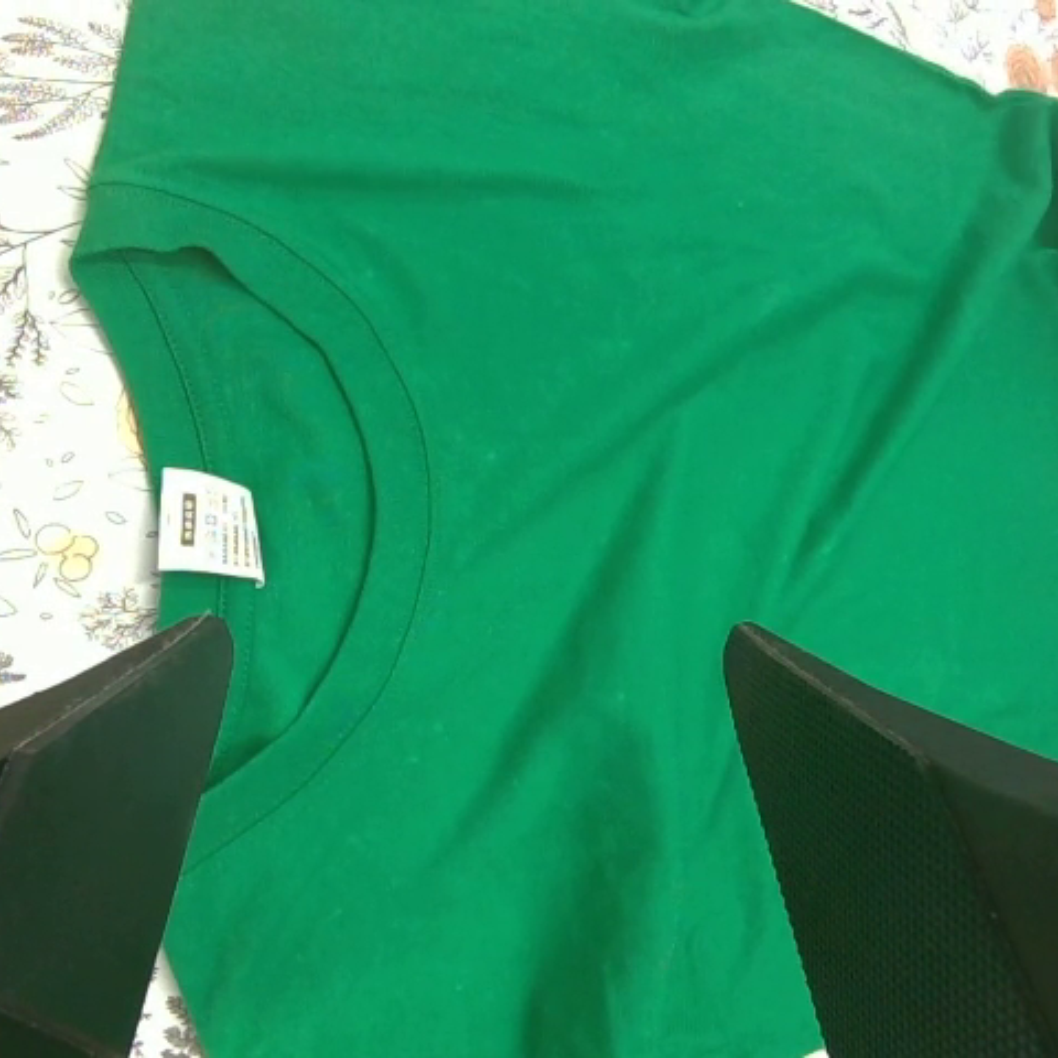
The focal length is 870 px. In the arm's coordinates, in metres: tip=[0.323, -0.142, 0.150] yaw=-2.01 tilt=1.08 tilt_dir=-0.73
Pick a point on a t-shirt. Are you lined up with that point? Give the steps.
T-shirt: pixel (607, 331)
Spot straight below the gripper: (278, 643)
Gap right in the image ~ 0.121 m
Gap up in the image ~ 0.117 m
Image right, in the arm's axes = (cos(yaw), sin(yaw)) = (cos(-2.01), sin(-2.01)) = (-0.425, -0.905)
Image up, in the arm's axes = (-sin(yaw), cos(yaw)) = (0.905, -0.425)
Move = gap right * image right + gap up * image up = 0.121 * (-0.425, -0.905) + 0.117 * (0.905, -0.425) = (0.054, -0.159) m
Goal = tip + move = (0.323, -0.142) + (0.054, -0.159) = (0.377, -0.301) m
Length of the move = sqrt(0.054**2 + (-0.159)**2) = 0.168 m
Lined up (within 0.02 m)? 0.168 >= 0.02, so no
